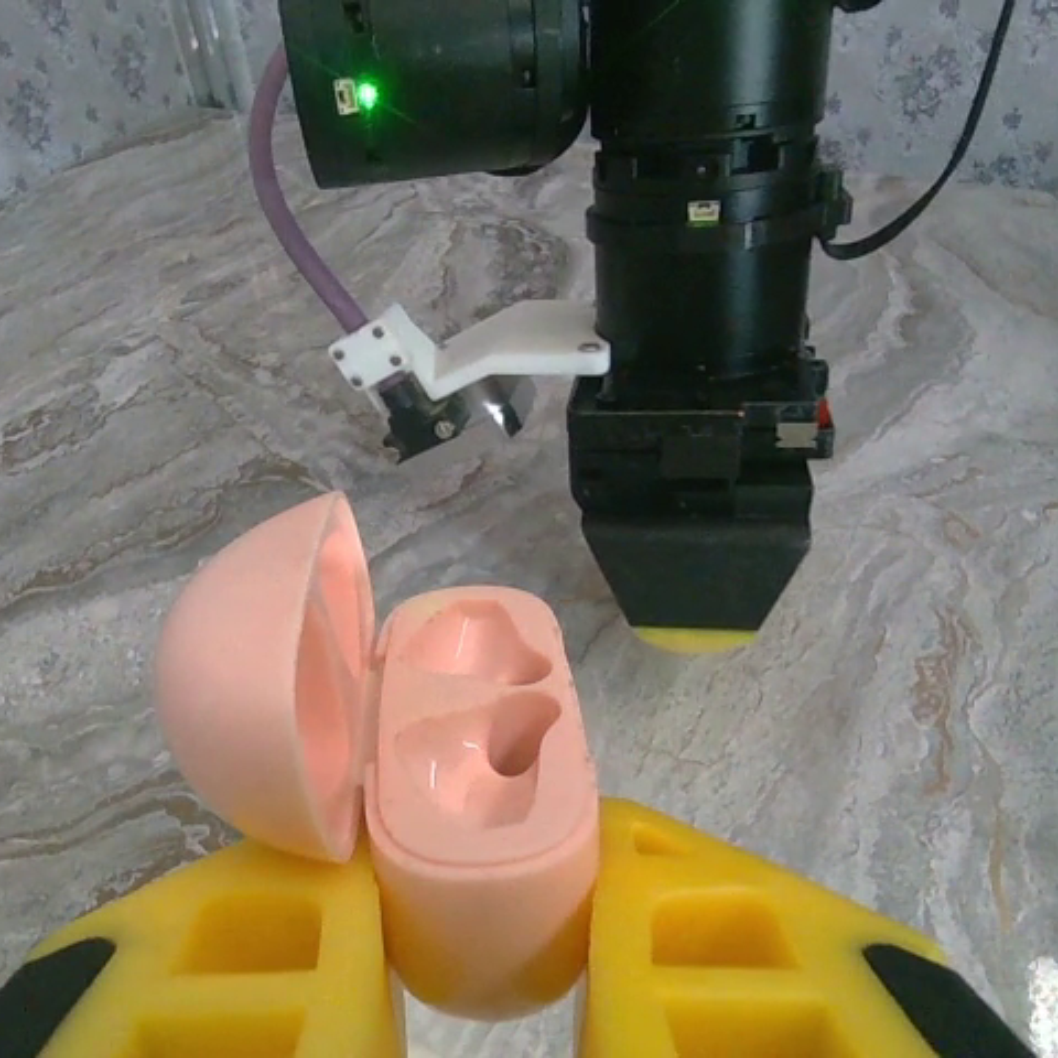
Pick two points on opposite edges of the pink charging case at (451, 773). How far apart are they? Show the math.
Real span ~ 4.4 cm
Edges: (217, 558), (590, 901)
Span in pixels = sqrt((590 - 217)**2 + (901 - 558)**2) = 507 px
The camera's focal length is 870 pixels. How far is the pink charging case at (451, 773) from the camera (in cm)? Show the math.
Depth = focal length * real span / span in pixels = 870 * 4.4 / 507 = 7.6 cm
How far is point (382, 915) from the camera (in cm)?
7.3
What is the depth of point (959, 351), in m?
0.41
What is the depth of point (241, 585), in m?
0.07
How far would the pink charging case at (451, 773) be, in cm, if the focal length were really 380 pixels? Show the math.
Depth = focal length * real span / span in pixels = 380 * 4.4 / 507 = 3.3 cm
